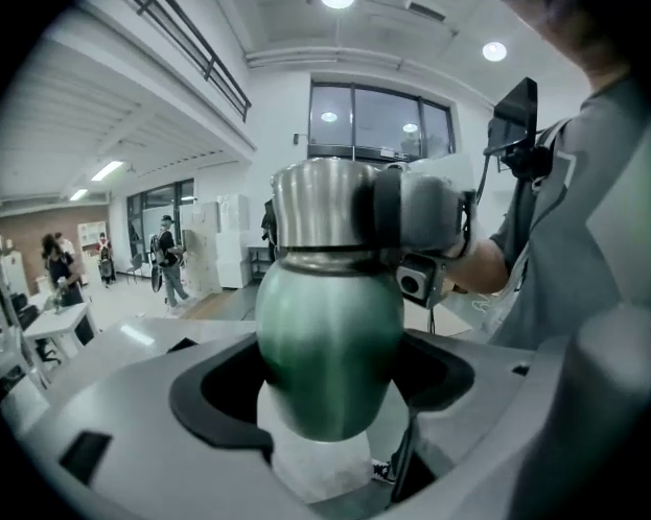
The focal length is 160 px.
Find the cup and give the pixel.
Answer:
(327,327)

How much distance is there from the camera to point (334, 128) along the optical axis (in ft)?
8.777

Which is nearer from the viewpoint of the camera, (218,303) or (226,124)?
(226,124)

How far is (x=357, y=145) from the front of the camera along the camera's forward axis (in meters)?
2.783

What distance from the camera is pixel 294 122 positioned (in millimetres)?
2436

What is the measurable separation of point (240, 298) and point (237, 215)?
142.8 centimetres

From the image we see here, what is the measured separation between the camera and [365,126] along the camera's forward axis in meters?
2.688

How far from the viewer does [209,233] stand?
2472mm

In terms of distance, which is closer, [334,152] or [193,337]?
[193,337]

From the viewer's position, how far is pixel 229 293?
2590 millimetres

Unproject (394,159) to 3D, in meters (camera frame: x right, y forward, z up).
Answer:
(1.460, 2.837, 2.141)

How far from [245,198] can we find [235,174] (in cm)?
58.4

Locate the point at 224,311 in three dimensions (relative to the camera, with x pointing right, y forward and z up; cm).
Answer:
(-142.8, 195.4, -73.4)

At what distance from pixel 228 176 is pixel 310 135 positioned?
1864 millimetres

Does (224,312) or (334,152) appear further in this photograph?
(334,152)

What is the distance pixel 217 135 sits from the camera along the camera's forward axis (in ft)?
4.902

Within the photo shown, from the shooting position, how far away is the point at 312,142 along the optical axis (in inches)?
107.58

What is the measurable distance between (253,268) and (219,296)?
2.676 ft
